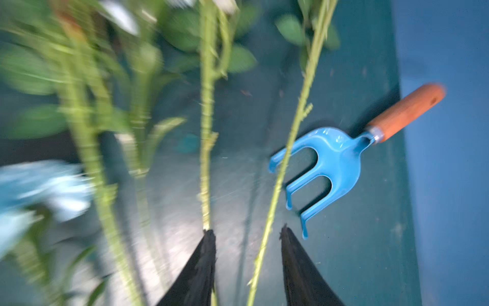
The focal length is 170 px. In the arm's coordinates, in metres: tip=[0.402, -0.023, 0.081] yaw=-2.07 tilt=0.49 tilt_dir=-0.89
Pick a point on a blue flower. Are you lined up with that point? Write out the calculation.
Blue flower: at (51, 183)
Where the gripper would land: (230, 200)
Error right in the image ≈ -0.125 m
Error up in the image ≈ 0.025 m
Image right, in the arm's axes = (cos(yaw), sin(yaw)) = (cos(-2.07), sin(-2.07)) = (-0.479, -0.878)
Image up, in the arm's axes = (-sin(yaw), cos(yaw)) = (0.878, -0.479)
Move = error right × image right + error up × image up = -0.125 × (-0.479, -0.878) + 0.025 × (0.878, -0.479) = (0.082, 0.098) m
Target = tip + move = (0.402, -0.023) + (0.082, 0.098) = (0.484, 0.075) m
Distance to move = √(0.082² + 0.098²) = 0.128 m
Lined up (within 0.02 m)? 0.128 ≥ 0.02, so no
